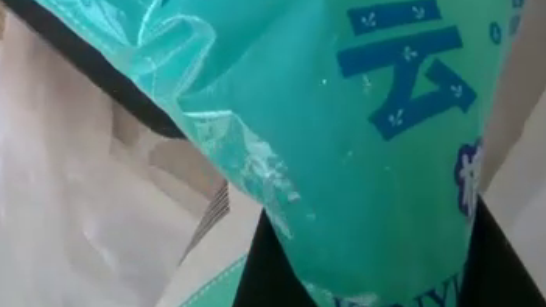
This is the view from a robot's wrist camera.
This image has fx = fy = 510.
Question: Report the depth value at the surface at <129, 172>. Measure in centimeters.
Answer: about 22.6 cm

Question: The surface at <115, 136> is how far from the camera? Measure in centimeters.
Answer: about 22.4 cm

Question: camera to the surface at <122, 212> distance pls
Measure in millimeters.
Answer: about 220 mm

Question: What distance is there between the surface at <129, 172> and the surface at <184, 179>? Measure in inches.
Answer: about 0.9 in

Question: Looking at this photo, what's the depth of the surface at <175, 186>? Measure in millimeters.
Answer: about 226 mm

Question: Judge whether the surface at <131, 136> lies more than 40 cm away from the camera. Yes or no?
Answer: no

